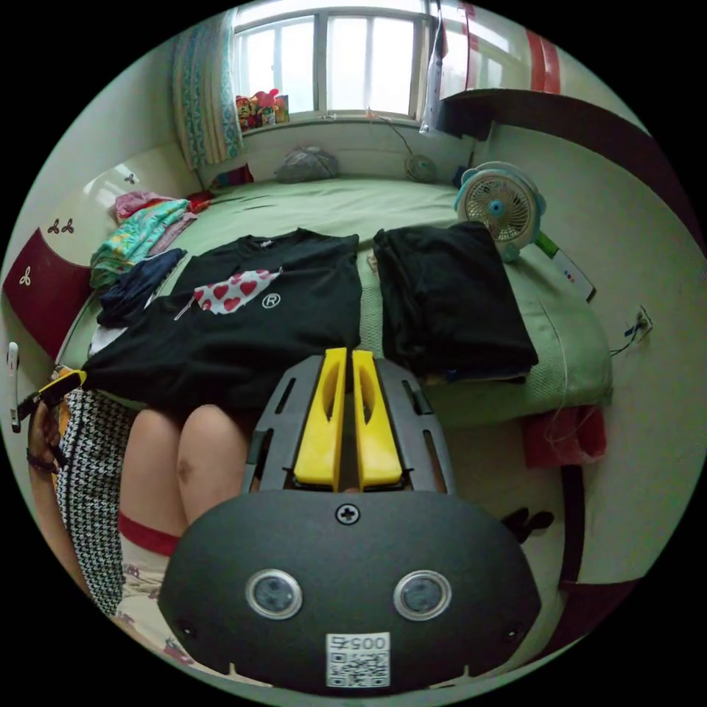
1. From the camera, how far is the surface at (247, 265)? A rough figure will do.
approximately 47 cm
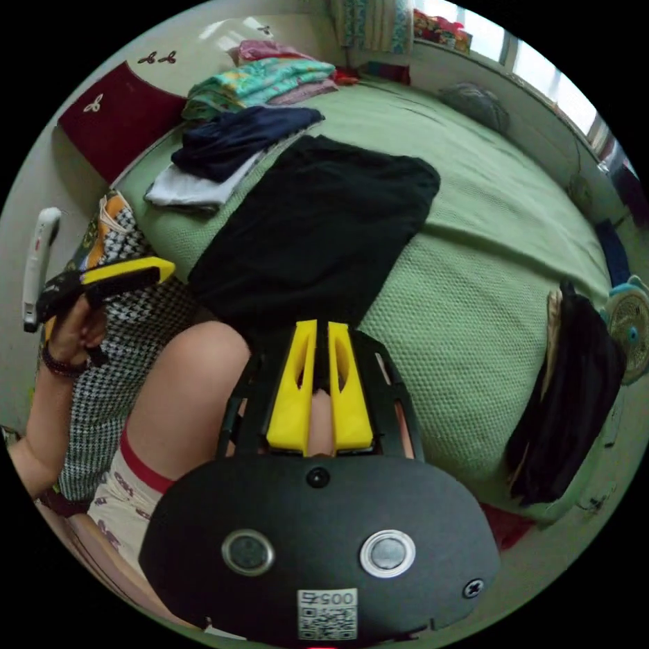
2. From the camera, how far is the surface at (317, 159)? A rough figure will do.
approximately 28 cm
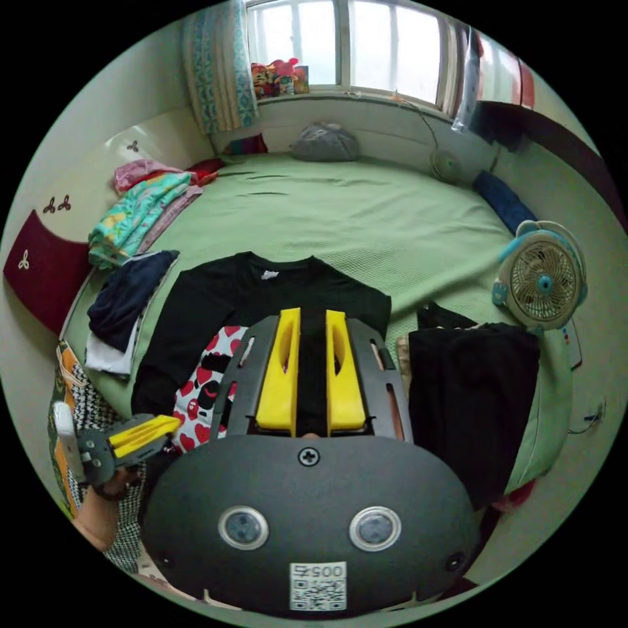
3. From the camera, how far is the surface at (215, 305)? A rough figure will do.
approximately 37 cm
